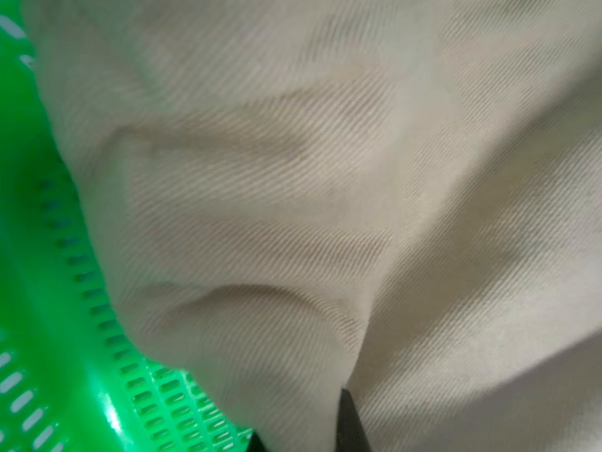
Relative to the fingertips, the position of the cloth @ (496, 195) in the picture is higher.
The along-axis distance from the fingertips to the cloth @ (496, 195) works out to 2.7cm.
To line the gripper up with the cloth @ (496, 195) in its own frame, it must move 6.1cm up.
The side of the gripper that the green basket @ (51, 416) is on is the left.
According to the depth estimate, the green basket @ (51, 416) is 11.6cm from the camera.
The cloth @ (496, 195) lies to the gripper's right.
